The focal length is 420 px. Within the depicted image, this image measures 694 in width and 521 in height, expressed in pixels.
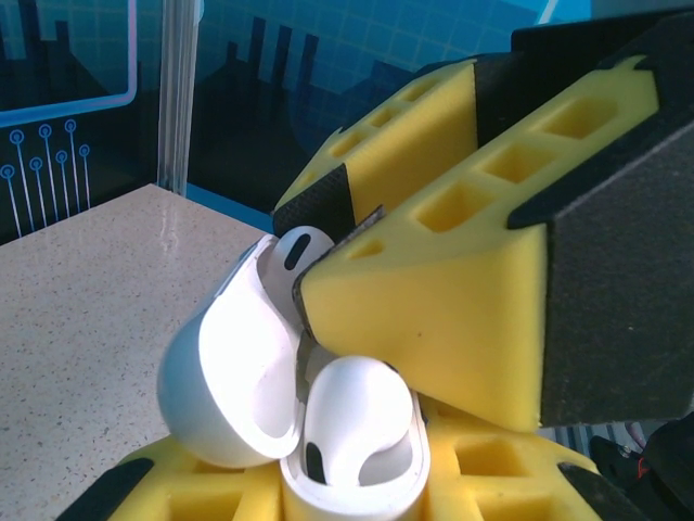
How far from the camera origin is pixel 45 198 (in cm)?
56.1

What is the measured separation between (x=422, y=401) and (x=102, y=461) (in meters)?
0.371

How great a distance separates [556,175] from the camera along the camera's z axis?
0.053 m

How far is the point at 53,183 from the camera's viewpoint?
565 millimetres

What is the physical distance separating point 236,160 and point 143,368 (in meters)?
0.425

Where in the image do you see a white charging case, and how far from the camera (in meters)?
(233, 375), 0.059 meters

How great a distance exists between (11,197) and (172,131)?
27.6 centimetres

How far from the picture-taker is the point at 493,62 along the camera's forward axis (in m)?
0.100

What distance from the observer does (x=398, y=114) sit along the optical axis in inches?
3.99

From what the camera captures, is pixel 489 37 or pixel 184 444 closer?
pixel 184 444

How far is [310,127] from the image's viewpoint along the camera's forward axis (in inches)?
26.42

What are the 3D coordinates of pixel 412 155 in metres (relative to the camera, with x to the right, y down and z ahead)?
(0.016, -0.025, 0.102)

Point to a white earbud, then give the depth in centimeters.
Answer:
[363,407], 5.9 centimeters

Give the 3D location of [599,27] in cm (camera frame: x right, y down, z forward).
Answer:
(5.3, -4.9, 8.8)

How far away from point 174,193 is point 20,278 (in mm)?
291

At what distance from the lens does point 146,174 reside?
73.6 cm

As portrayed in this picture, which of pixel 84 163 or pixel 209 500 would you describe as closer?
pixel 209 500

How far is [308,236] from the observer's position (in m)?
0.086

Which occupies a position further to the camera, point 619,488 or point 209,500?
point 619,488
